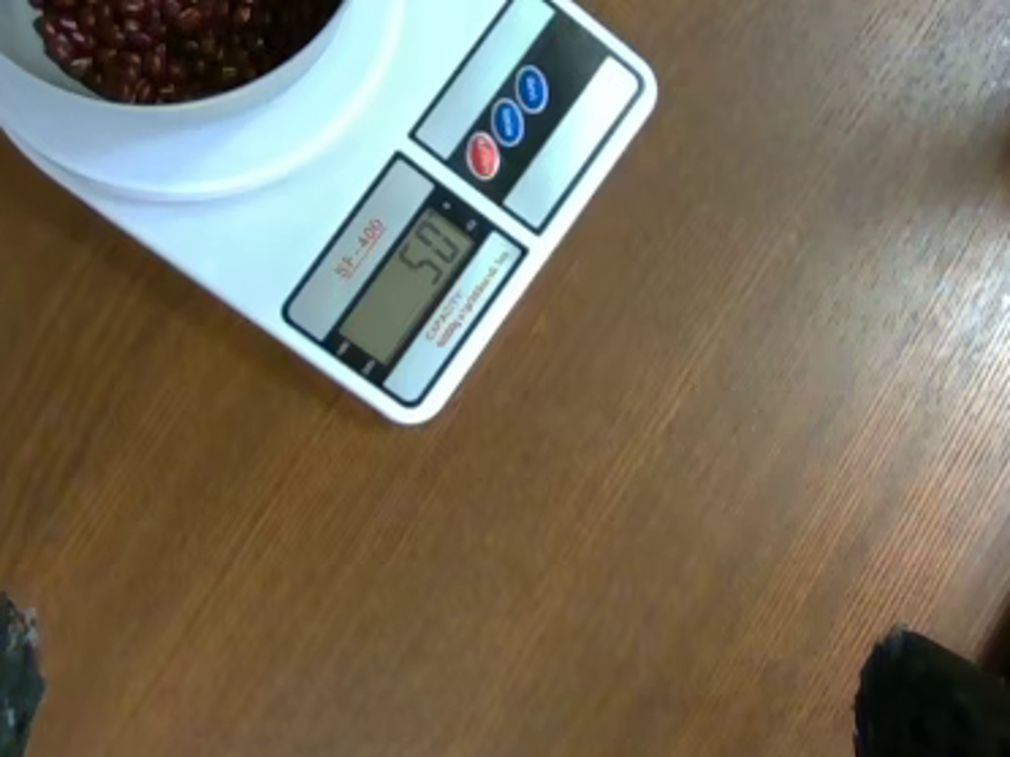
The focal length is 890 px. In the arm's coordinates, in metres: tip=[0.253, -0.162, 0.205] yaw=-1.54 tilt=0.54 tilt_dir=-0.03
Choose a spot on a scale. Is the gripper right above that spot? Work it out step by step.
Scale: pixel (367, 207)
Spot straight below the gripper: (436, 505)
Offset right in the picture ~ -0.024 m
Offset up in the picture ~ 0.101 m
Picture right, in the arm's axes = (cos(yaw), sin(yaw)) = (cos(-1.54), sin(-1.54)) = (0.031, -1.000)
Picture up, in the arm's axes = (-sin(yaw), cos(yaw)) = (1.000, 0.031)
Move = offset right * picture right + offset up * picture up = -0.024 * (0.031, -1.000) + 0.101 * (1.000, 0.031) = (0.100, 0.027) m
Goal = tip + move = (0.253, -0.162) + (0.100, 0.027) = (0.353, -0.135) m
Length of the move = sqrt(0.100**2 + 0.027**2) = 0.104 m
Lined up (within 0.02 m)? 0.104 >= 0.02, so no
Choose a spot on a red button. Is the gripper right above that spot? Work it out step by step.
Red button: pixel (481, 150)
Spot straight below the gripper: (436, 505)
Offset right in the picture ~ 0.014 m
Offset up in the picture ~ 0.122 m
Picture right, in the arm's axes = (cos(yaw), sin(yaw)) = (cos(-1.54), sin(-1.54)) = (0.031, -1.000)
Picture up, in the arm's axes = (-sin(yaw), cos(yaw)) = (1.000, 0.031)
Move = offset right * picture right + offset up * picture up = 0.014 * (0.031, -1.000) + 0.122 * (1.000, 0.031) = (0.122, -0.010) m
Goal = tip + move = (0.253, -0.162) + (0.122, -0.010) = (0.375, -0.172) m
Length of the move = sqrt(0.122**2 + (-0.010)**2) = 0.122 m
Lined up (within 0.02 m)? 0.122 >= 0.02, so no
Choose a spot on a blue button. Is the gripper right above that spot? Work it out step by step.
Blue button: pixel (530, 82)
Spot straight below the gripper: (436, 505)
Offset right in the picture ~ 0.031 m
Offset up in the picture ~ 0.146 m
Picture right, in the arm's axes = (cos(yaw), sin(yaw)) = (cos(-1.54), sin(-1.54)) = (0.031, -1.000)
Picture up, in the arm's axes = (-sin(yaw), cos(yaw)) = (1.000, 0.031)
Move = offset right * picture right + offset up * picture up = 0.031 * (0.031, -1.000) + 0.146 * (1.000, 0.031) = (0.147, -0.026) m
Goal = tip + move = (0.253, -0.162) + (0.147, -0.026) = (0.400, -0.188) m
Length of the move = sqrt(0.147**2 + (-0.026)**2) = 0.149 m
Lined up (within 0.02 m)? 0.149 >= 0.02, so no
